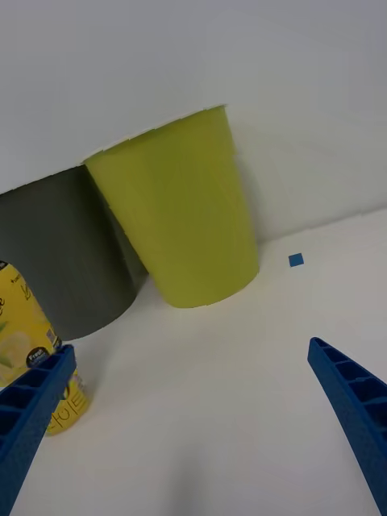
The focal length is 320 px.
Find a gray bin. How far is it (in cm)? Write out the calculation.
Position in the image: (68, 251)
Edge pixels: (26, 185), (107, 323)
Size in the image = √((107 - 26)² + (323 - 185)²) = 160 px
Actual size ≈ 22.4 cm
Distance from the camera = focal length · actual size / size in the image = 320 · 22.4 / 160 = 44.8 cm
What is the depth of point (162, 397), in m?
0.297
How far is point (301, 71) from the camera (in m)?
0.447
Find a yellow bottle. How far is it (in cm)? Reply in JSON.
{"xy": [27, 339], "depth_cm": 27.6}
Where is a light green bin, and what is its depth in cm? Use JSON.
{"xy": [181, 222], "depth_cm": 37.8}
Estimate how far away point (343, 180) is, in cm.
50.5
